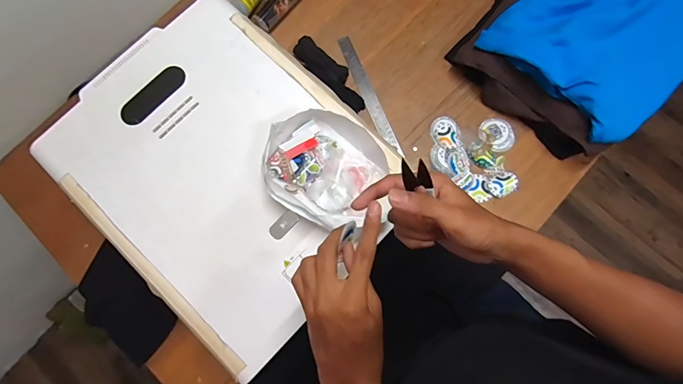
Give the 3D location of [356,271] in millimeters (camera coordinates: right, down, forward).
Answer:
(14, 70, 324)

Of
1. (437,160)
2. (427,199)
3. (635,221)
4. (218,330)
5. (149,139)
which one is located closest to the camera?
(427,199)

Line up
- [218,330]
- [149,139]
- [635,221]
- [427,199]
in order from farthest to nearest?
[635,221]
[149,139]
[218,330]
[427,199]

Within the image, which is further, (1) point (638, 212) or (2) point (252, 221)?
(1) point (638, 212)

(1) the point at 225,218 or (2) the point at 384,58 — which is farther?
(2) the point at 384,58

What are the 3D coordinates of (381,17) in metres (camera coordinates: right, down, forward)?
(0.086, -0.379, 0.802)

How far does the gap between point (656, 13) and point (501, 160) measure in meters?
0.43

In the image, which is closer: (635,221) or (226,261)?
(226,261)

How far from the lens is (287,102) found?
1.918ft

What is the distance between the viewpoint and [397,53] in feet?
2.56

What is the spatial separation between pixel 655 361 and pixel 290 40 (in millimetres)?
778

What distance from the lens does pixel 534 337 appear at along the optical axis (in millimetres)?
411

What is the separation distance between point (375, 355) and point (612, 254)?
1.54 metres

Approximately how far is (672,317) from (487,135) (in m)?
0.46

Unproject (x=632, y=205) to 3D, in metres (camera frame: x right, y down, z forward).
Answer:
(1.187, 0.053, 1.509)

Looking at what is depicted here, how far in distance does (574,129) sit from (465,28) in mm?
307

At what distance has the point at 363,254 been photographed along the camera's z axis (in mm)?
327

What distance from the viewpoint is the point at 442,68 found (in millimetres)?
771

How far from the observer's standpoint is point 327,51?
0.80m

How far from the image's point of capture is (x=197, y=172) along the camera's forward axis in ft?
1.86

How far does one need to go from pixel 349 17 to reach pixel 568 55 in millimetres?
440

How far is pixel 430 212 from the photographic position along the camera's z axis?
0.32 m

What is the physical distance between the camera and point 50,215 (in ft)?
2.38
